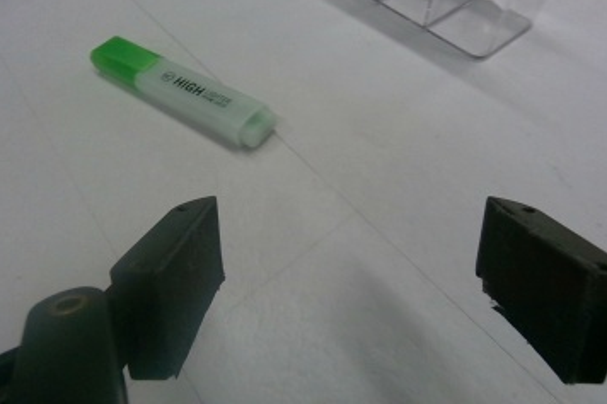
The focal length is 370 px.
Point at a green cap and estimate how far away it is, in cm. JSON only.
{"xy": [121, 58], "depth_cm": 20.2}
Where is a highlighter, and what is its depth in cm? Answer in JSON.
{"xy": [225, 113], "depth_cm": 17.8}
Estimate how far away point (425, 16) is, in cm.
22.7
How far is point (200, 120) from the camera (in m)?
0.185
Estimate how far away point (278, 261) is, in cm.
15.2
